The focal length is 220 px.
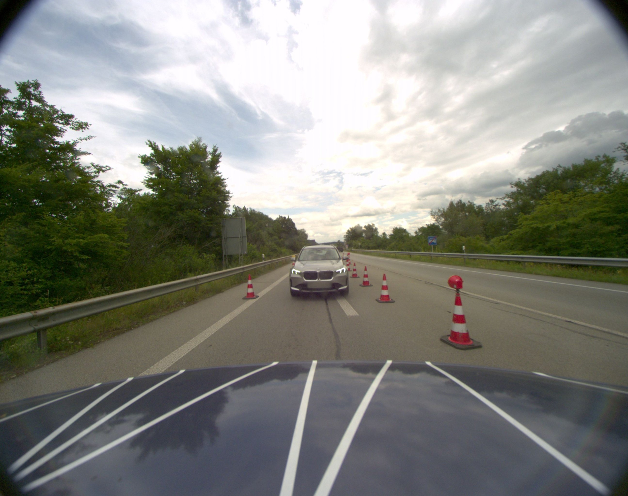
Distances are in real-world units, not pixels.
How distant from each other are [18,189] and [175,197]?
7.64 meters

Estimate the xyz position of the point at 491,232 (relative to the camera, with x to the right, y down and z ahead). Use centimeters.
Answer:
(4307, -438, 5389)

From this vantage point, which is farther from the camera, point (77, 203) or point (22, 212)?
point (77, 203)

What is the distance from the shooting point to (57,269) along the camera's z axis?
590 centimetres

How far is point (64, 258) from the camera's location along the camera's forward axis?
615cm

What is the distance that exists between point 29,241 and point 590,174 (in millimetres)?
28718

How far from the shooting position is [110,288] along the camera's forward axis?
695 centimetres

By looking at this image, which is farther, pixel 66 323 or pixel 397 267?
pixel 397 267

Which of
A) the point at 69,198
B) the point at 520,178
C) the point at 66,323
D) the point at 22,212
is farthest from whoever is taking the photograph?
the point at 520,178

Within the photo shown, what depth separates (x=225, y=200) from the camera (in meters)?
14.5

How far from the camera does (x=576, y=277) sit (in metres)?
8.58

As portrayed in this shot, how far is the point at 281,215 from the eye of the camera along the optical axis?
1969 inches

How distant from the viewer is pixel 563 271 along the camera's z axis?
10914mm

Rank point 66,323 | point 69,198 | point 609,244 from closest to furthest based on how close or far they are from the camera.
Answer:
point 66,323 → point 69,198 → point 609,244

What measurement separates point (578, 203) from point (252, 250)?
24417mm

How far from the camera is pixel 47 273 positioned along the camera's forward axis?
17.9 feet

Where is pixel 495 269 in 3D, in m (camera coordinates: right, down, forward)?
(9.80, 1.03, 11.97)

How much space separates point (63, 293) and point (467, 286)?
1230cm

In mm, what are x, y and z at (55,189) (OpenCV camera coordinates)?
(-7108, -1670, 6037)

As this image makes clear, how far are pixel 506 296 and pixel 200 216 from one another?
14.8m

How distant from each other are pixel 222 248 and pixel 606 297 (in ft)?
59.1

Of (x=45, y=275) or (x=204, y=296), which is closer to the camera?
(x=45, y=275)

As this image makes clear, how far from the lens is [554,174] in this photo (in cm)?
5231
